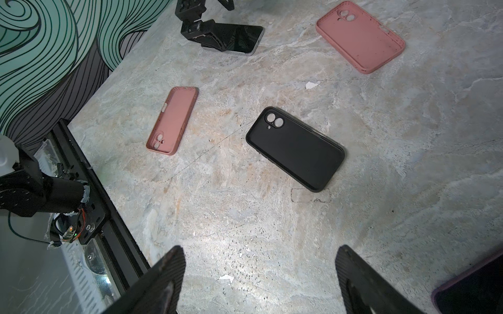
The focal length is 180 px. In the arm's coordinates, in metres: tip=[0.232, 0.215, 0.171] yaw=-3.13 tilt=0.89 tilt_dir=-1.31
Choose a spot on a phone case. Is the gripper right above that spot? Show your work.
Phone case: at (304, 153)
Where the gripper would land: (291, 240)
Gap right in the image ~ 0.029 m
Gap up in the image ~ 0.117 m
Image right, in the arm's axes = (cos(yaw), sin(yaw)) = (cos(-3.13), sin(-3.13)) = (-1.000, -0.012)
Image up, in the arm's axes = (-sin(yaw), cos(yaw)) = (0.012, -1.000)
Move = gap right * image right + gap up * image up = 0.029 * (-1.000, -0.012) + 0.117 * (0.012, -1.000) = (-0.028, -0.117) m
New position = tip + move = (0.232, 0.215) + (-0.028, -0.117) = (0.204, 0.098) m
Length of the move = sqrt((-0.028)**2 + (-0.117)**2) = 0.120 m
Lined up (within 0.02 m)? 0.120 >= 0.02, so no
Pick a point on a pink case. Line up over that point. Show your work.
Pink case: at (362, 39)
Where the gripper would land: (291, 240)
Gap right in the image ~ 0.145 m
Gap up in the image ~ 0.299 m
Image right, in the arm's axes = (cos(yaw), sin(yaw)) = (cos(-3.13), sin(-3.13)) = (-1.000, -0.012)
Image up, in the arm's axes = (-sin(yaw), cos(yaw)) = (0.012, -1.000)
Move = gap right * image right + gap up * image up = 0.145 * (-1.000, -0.012) + 0.299 * (0.012, -1.000) = (-0.141, -0.301) m
New position = tip + move = (0.232, 0.215) + (-0.141, -0.301) = (0.091, -0.086) m
Length of the move = sqrt((-0.141)**2 + (-0.301)**2) = 0.332 m
Lined up to begin with (within 0.02 m)? 0.332 >= 0.02, so no
